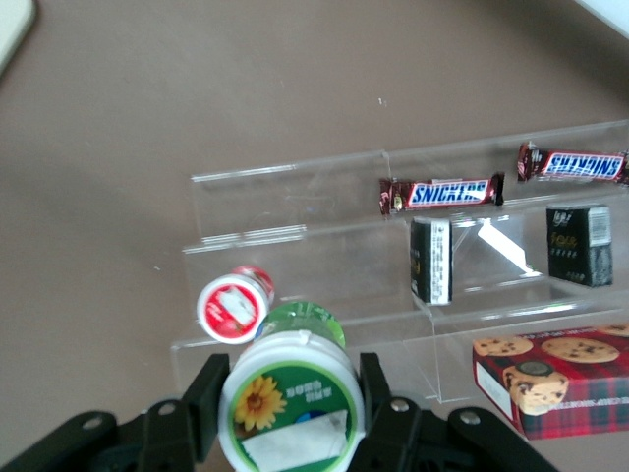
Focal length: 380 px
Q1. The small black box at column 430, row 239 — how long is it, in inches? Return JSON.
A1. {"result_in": 3.0}

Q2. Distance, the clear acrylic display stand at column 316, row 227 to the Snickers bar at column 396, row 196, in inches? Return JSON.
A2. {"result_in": 4.2}

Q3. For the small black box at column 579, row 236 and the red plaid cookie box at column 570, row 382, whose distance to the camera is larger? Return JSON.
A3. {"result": "small black box"}

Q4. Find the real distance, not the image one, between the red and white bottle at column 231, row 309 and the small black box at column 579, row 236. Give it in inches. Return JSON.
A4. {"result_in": 12.4}

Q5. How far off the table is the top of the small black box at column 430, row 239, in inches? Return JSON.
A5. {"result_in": 5.7}

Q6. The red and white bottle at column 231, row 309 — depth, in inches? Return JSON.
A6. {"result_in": 12.1}

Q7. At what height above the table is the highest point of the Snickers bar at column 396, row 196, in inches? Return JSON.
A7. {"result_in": 2.0}

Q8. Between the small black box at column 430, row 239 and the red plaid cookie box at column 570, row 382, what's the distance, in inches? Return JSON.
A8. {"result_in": 5.7}

